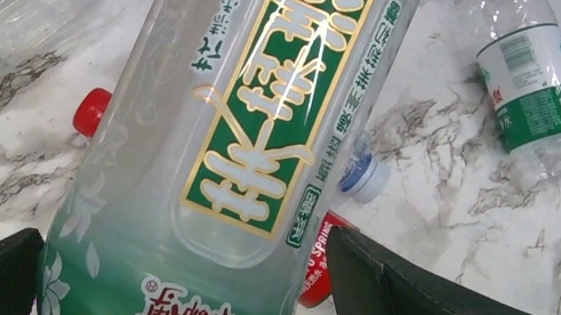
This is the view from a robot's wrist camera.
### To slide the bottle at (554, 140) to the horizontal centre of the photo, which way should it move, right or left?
Left

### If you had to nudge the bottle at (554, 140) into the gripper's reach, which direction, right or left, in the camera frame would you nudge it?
Left

